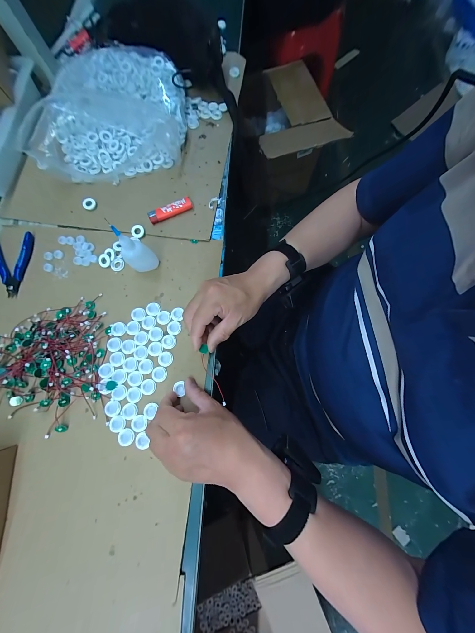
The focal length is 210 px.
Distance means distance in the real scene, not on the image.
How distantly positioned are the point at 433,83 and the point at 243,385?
227.9 cm

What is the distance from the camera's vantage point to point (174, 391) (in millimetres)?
323

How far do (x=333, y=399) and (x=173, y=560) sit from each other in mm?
300

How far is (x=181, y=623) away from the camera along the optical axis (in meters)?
0.261

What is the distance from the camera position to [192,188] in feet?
1.358

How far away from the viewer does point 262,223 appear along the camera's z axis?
3.975ft

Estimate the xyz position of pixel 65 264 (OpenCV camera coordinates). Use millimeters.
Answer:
(-303, -92, 380)

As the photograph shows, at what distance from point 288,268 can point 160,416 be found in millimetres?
275

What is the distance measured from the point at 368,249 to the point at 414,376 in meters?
0.170

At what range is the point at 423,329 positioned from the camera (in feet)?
0.723

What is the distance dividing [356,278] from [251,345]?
0.269 metres

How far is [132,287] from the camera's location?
371 mm

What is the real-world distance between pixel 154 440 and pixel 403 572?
11.79 inches

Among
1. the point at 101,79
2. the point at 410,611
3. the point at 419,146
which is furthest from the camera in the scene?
the point at 101,79

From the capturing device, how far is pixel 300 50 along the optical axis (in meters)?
1.044

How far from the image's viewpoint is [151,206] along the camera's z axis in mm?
424

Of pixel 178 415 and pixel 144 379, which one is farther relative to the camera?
pixel 144 379

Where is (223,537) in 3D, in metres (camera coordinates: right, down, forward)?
(-0.042, 0.679, 0.660)

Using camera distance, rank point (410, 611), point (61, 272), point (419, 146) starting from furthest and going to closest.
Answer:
1. point (61, 272)
2. point (419, 146)
3. point (410, 611)

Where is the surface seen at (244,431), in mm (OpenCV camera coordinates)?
(8, 145, 271)

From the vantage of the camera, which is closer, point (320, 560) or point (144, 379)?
point (320, 560)

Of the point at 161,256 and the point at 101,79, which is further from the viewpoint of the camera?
the point at 101,79

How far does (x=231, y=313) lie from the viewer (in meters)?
0.299
